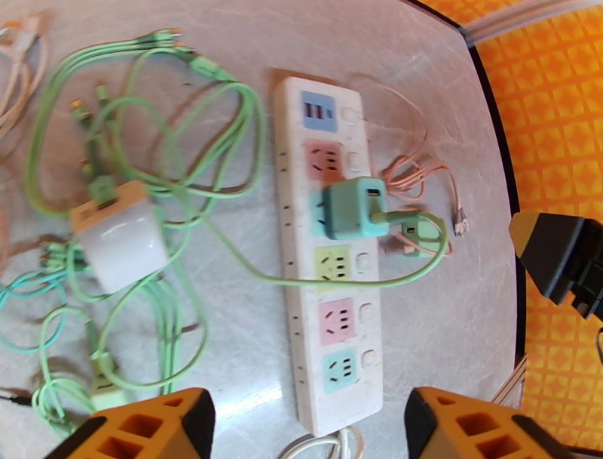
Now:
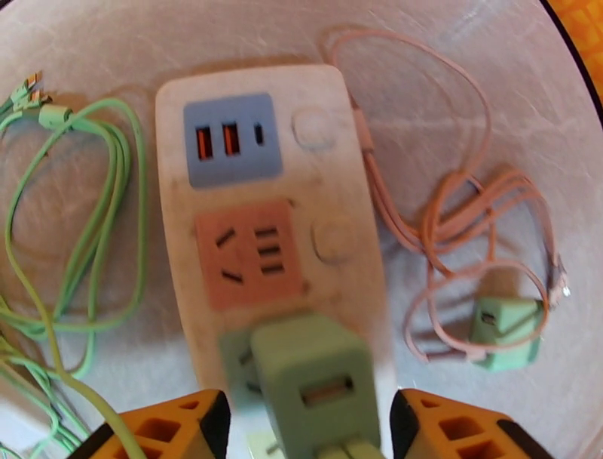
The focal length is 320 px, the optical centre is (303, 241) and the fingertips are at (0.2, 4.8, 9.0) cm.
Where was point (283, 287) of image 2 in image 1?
[335, 176]
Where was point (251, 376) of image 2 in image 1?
[320, 215]
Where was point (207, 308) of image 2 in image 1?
[306, 178]
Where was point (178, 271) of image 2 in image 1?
[295, 159]
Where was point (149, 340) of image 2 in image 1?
[249, 205]
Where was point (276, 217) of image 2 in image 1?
[334, 148]
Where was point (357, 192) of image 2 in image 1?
[364, 148]
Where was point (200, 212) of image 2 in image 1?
[306, 138]
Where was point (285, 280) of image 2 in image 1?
[336, 173]
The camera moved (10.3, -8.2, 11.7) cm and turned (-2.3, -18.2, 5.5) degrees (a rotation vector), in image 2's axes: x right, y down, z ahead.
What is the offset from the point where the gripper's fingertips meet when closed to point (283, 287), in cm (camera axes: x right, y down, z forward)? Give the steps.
Match in image 1: (335, 176)
Lens distortion: small
Without the rotation = (335, 176) rotated by (2.3, 18.2, -5.5) degrees = (438, 148)
Disparity in x = 438 - 283 = 155 px
Pixels from centre = 438 - 303 = 135 px
Depth = (focal length * move right - pixels from centre * move ahead) / disparity = (320 * 10.3 - 135 * 11.7) / 155 = (3296 - 1579.5) / 155 = 1716.5 / 155 = 11.1 cm
Right of the camera = (x - centre x) * depth / focal length = (283 - 303) * 11.1 / 320 = -0.7 cm
Down from the camera = (y - centre y) * depth / focal length = (287 - 241) * 11.1 / 320 = 1.6 cm
Offset = (right, down, depth) - fingertips = (-0.7, 1.6, 11.1) - (0.2, 4.8, 9.0) = (-0.9, -3.2, 2.1) cm
Between the fingers? no
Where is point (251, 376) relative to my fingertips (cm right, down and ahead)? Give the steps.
Match in image 1: (320, 215)
Lens distortion: small
Without the rotation = (320, 215) rotated by (2.3, 18.2, -5.5) degrees = (424, 193)
Disparity in y = 193 - 376 = -183 px
Pixels from centre = 193 - 241 = -48 px
Depth = (focal length * move down - pixels from centre * move ahead) / disparity = (320 * (-8.2) - (-48) * 11.7) / (-183) = (-2624 - (-561.6)) / (-183) = -2062.4 / (-183) = 11.3 cm
Right of the camera ~ -2.0 cm
Down from the camera ~ 5.1 cm
Offset = (right, down, depth) - fingertips = (-2.0, 5.1, 11.3) - (0.2, 4.8, 9.0) = (-2.2, 0.3, 2.3) cm
Between the fingers? no
